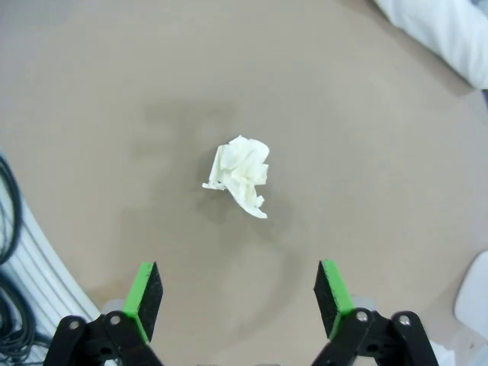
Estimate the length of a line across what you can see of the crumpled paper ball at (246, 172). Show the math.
Physical size ~ 5.5 cm
Edge pixels: (235, 199), (259, 142)
Apparent size = sqrt((259 - 235)**2 + (199 - 142)**2) = 62 px
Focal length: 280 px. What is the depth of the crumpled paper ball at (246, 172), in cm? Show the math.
Distance = focal length * physical size / apparent size = 280 * 5.5 / 62 = 24.8 cm
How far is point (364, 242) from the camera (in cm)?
28.5
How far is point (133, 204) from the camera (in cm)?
24.2
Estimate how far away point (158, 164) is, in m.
0.24
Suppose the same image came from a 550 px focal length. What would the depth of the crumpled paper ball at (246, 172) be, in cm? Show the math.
Distance = focal length * physical size / apparent size = 550 * 5.5 / 62 = 48.8 cm
